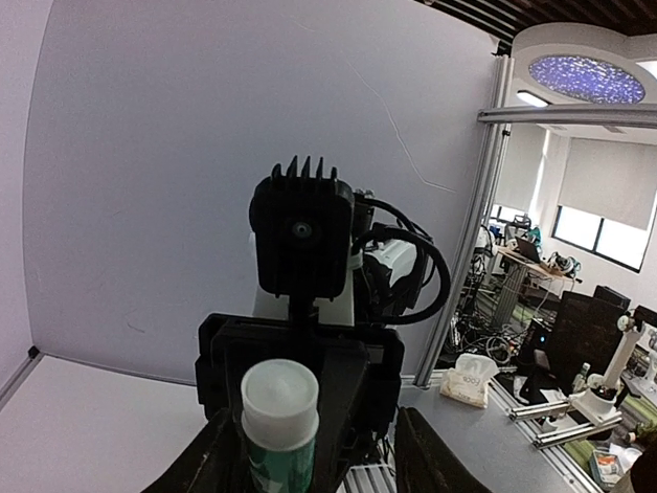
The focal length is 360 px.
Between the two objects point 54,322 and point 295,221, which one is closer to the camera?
point 295,221

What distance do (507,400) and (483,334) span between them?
211.0 cm

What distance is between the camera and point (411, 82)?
2.327 ft

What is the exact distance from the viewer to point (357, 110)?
27.70 inches

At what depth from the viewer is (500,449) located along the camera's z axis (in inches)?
27.36

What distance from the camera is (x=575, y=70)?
2.267 metres

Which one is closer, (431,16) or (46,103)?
(46,103)

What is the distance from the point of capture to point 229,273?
0.746 m

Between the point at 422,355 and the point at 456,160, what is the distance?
52.1cm

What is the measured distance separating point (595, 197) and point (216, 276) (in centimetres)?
558.6

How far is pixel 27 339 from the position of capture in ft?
2.154

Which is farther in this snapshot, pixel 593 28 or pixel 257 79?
pixel 593 28

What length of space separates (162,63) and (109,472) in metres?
0.772

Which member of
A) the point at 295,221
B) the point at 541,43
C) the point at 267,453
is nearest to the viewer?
the point at 267,453

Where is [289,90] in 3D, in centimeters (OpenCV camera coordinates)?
(-7.7, -31.1, 66.4)

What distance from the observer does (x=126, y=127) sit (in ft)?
2.008

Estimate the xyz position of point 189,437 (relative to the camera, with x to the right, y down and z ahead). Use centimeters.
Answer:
(-27.2, 37.8, 60.1)

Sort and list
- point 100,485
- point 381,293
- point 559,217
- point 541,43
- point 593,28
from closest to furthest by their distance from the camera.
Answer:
point 381,293
point 100,485
point 593,28
point 541,43
point 559,217

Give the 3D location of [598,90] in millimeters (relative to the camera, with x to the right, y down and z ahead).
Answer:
(2466, -1399, 2381)

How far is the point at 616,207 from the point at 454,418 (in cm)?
498.5

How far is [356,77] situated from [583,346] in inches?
77.30

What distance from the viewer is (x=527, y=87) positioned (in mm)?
3239

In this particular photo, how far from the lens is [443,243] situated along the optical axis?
2.742 feet
